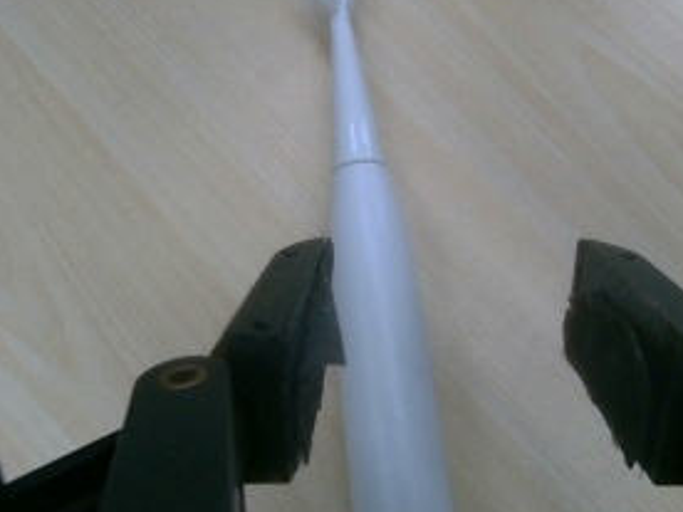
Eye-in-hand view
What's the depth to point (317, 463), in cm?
approx. 15.6 cm
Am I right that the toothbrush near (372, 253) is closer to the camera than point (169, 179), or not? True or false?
true
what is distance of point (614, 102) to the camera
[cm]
approx. 17.8 cm
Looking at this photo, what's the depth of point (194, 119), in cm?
approx. 18.5 cm
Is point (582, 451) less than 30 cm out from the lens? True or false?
true
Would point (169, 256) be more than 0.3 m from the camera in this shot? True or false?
false
